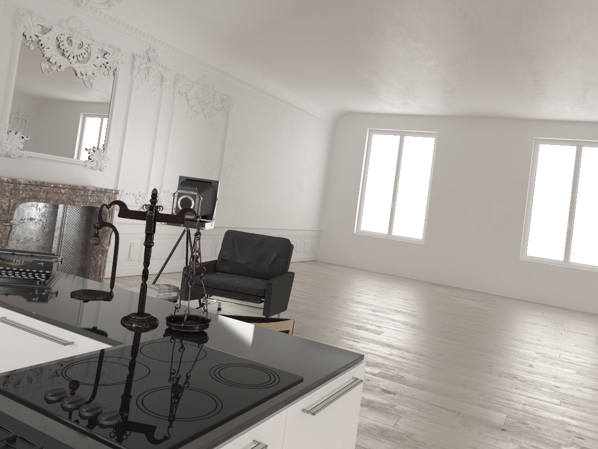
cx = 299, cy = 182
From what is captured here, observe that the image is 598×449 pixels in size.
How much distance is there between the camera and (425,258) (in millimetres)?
11872

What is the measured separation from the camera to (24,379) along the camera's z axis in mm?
1210

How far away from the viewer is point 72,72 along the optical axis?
6344 millimetres

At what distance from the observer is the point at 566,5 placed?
5432 mm

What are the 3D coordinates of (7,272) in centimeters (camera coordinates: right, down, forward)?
(-127, 39, 226)

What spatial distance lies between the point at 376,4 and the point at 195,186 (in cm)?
304

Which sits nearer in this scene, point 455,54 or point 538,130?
point 455,54

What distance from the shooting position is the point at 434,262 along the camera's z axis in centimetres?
1177

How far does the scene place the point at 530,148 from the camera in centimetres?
1107

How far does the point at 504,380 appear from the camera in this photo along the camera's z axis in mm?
4814

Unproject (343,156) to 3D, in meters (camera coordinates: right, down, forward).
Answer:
(1.13, -0.68, 13.06)

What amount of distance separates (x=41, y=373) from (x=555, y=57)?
7.41 meters

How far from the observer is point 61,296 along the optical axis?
208 cm

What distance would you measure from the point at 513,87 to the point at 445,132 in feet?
10.4

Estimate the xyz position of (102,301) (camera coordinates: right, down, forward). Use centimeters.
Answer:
(-79, 48, 208)

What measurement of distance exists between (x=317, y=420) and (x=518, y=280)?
34.7ft

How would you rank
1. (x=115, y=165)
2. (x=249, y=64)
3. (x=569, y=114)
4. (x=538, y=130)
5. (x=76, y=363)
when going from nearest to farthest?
1. (x=76, y=363)
2. (x=115, y=165)
3. (x=249, y=64)
4. (x=569, y=114)
5. (x=538, y=130)

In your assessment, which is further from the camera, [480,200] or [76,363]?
[480,200]

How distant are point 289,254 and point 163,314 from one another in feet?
13.1

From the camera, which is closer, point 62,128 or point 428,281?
point 62,128

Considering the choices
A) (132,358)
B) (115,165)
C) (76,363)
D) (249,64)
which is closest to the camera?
(76,363)

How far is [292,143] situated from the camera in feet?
37.3

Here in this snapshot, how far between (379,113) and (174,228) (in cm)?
644
